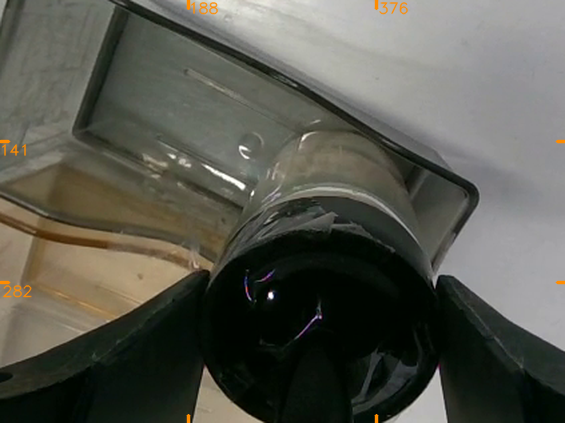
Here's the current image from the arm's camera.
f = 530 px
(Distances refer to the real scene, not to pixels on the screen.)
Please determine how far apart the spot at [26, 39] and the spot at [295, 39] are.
0.100 m
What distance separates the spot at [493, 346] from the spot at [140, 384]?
0.065 m
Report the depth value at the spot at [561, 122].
0.218 m
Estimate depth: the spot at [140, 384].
0.101 m
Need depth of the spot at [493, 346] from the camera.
0.087 m
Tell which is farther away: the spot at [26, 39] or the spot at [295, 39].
the spot at [295, 39]
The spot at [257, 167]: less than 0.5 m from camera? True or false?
true
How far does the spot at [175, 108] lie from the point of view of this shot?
0.239 m
